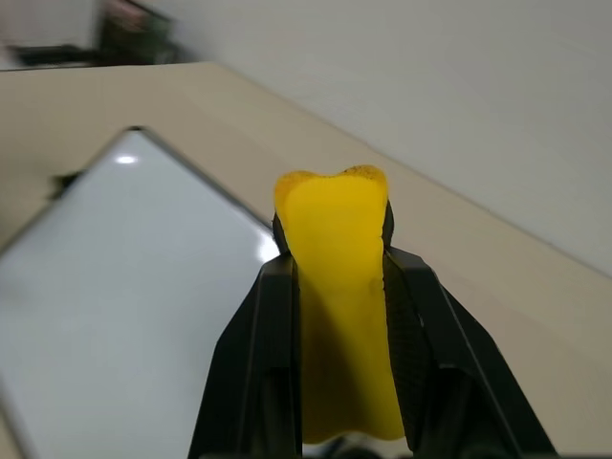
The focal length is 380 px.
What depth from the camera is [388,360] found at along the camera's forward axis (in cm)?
8.6

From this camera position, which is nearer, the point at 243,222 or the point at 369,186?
the point at 369,186

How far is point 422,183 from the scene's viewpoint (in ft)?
1.915

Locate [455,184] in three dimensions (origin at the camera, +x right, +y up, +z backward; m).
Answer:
(0.233, 0.069, -0.569)

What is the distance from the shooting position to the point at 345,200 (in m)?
0.094

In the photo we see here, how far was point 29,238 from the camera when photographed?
298 mm

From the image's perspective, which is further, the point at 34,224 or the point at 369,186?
the point at 34,224

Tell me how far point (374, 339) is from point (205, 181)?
0.214 m

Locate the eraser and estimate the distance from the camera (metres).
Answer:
(339, 288), 0.089 metres

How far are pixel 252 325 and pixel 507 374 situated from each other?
0.144 feet

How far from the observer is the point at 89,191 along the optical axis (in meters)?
0.298

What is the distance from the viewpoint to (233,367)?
0.063 m

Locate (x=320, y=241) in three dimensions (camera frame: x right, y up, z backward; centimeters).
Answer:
(0.5, -0.3, -9.2)

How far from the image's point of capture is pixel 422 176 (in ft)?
1.971

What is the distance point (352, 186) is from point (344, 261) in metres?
0.019

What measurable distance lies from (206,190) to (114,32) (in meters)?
0.757

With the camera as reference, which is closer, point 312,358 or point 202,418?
point 202,418

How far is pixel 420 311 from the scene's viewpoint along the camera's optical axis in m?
0.068
